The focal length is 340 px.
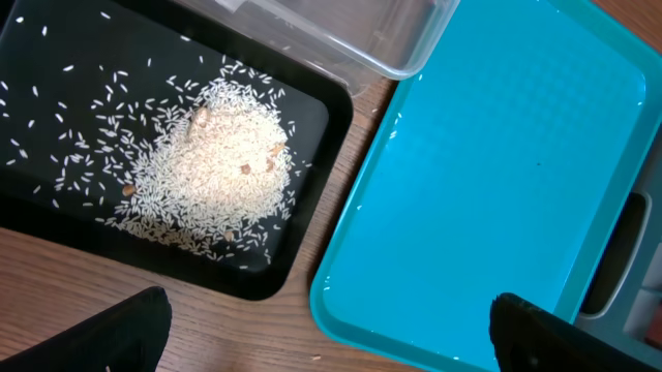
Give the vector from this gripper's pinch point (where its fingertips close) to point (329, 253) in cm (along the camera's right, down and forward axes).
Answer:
(-0.2, 2.7, 21.3)

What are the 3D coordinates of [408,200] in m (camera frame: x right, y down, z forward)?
(0.075, 0.013, 0.332)

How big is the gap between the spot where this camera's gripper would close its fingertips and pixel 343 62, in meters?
0.187

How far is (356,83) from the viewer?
0.952ft

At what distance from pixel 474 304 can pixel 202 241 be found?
0.286 m

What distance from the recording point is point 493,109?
0.345m

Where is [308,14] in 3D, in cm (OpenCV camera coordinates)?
(-2.1, -15.2, 29.4)

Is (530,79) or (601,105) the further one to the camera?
(601,105)

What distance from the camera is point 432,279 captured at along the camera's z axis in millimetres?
346

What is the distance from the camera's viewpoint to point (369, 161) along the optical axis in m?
0.310

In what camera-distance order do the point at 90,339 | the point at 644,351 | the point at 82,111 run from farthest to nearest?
the point at 644,351 > the point at 82,111 > the point at 90,339

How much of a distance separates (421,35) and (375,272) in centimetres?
21.5

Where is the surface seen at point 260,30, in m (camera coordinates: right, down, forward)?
(-0.053, -0.115, 0.245)

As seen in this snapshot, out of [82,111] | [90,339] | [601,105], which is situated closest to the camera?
[90,339]

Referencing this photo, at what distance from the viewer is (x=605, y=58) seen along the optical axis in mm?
373

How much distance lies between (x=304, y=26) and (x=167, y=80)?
5.40 inches

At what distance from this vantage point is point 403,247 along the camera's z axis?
33.5cm

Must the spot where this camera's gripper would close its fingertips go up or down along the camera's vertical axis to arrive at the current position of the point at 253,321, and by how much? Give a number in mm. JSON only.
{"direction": "down", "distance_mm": 91}

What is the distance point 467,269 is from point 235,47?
0.309 m

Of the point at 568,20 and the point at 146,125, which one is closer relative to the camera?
the point at 146,125

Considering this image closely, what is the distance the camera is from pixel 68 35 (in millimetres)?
251

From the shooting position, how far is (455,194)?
0.343m

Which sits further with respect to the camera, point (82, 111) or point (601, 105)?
point (601, 105)

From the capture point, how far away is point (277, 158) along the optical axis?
296 millimetres

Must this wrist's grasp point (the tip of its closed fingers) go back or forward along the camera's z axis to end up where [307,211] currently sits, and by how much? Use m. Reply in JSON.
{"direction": "forward", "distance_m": 0.206}

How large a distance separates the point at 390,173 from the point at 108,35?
0.261 metres

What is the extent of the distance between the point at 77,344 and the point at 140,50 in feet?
0.870
